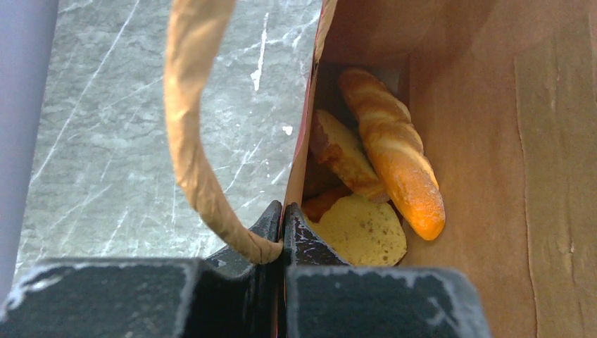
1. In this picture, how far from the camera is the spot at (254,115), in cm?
38.3 cm
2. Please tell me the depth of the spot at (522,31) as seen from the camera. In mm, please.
178 mm
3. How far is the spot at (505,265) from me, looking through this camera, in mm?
185 mm
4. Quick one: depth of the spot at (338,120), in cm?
33.1 cm
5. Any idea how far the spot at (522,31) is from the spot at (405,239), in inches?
7.2 in
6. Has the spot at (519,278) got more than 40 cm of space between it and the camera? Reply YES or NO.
NO
